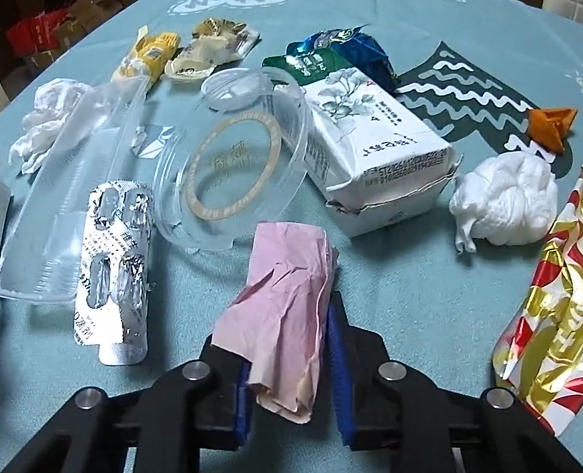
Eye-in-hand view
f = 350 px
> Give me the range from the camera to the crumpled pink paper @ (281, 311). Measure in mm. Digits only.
100
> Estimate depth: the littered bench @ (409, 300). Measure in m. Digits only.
0.135
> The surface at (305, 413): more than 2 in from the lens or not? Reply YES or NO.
YES
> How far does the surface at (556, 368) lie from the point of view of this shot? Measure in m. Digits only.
0.104
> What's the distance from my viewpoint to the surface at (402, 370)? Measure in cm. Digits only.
7.9
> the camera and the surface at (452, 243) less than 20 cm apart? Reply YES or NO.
YES
